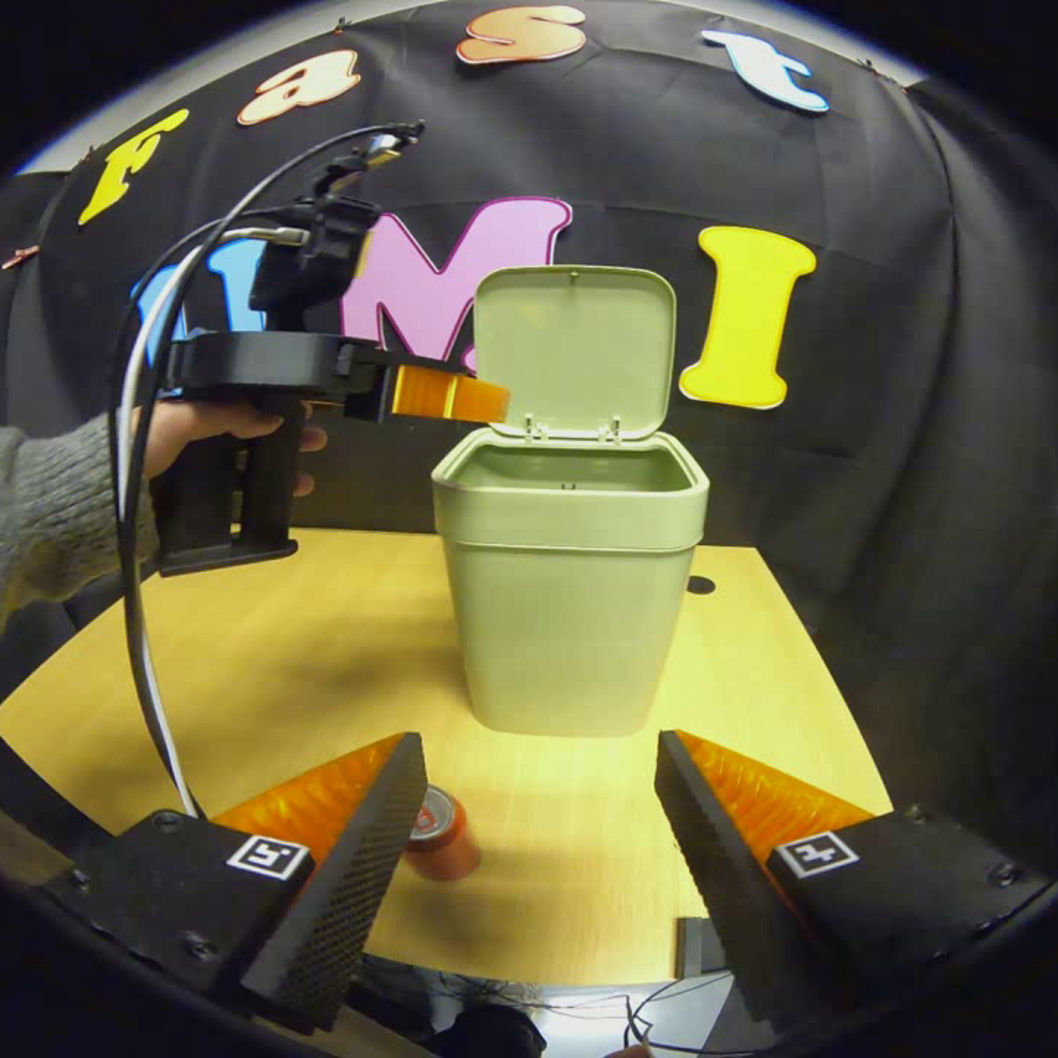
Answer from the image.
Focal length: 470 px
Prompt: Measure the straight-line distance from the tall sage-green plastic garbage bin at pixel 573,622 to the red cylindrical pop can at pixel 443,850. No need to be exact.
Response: 210 millimeters.

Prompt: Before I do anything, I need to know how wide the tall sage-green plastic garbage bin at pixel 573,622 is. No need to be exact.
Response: 182 millimeters.

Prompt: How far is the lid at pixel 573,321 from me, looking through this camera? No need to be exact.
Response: 405 millimeters.

